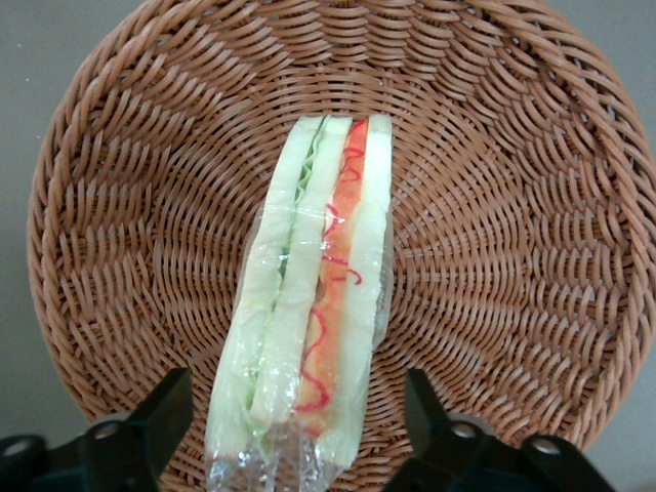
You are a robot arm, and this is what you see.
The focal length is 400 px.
The sandwich located at column 306, row 296 is at a depth of 13.8 cm.
Out of the spot at pixel column 114, row 474 and the spot at pixel column 577, row 393, the one further from the camera is the spot at pixel column 577, row 393.
Measured from the camera, the closer of the spot at pixel column 203, row 325 and the spot at pixel column 245, row 324 is the spot at pixel column 245, row 324.
From the camera's viewpoint, the farther of the basket located at column 513, row 236 and the spot at pixel column 90, row 72 is the basket located at column 513, row 236.
The camera is separated from the spot at pixel column 253, row 105 by 20.9 cm.
